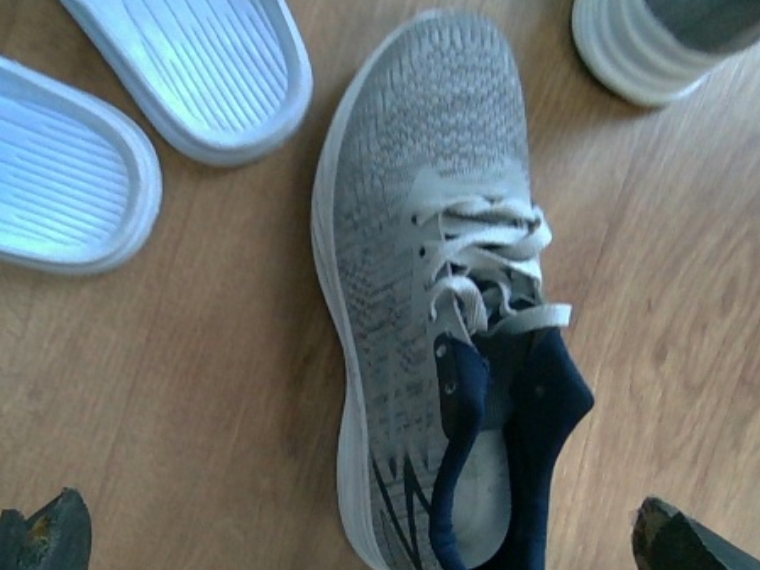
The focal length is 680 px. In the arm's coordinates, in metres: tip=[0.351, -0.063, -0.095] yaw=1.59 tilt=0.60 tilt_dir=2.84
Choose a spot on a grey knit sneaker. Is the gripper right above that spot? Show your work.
Grey knit sneaker: pixel (469, 396)
Spot straight below the gripper: (205, 433)
Error right in the image ≈ 0.077 m
Error up in the image ≈ 0.020 m
Image right, in the arm's axes = (cos(yaw), sin(yaw)) = (cos(1.59), sin(1.59)) = (-0.019, 1.000)
Image up, in the arm's axes = (-sin(yaw), cos(yaw)) = (-1.000, -0.019)
Move = error right * image right + error up * image up = 0.077 * (-0.019, 1.000) + 0.020 * (-1.000, -0.019) = (-0.021, 0.077) m
New position = tip + move = (0.351, -0.063) + (-0.021, 0.077) = (0.330, 0.014) m
Distance to move = sqrt((-0.021)^2 + 0.077^2) = 0.080 m
Lined up (within 0.02 m)? 0.080 >= 0.02, so no
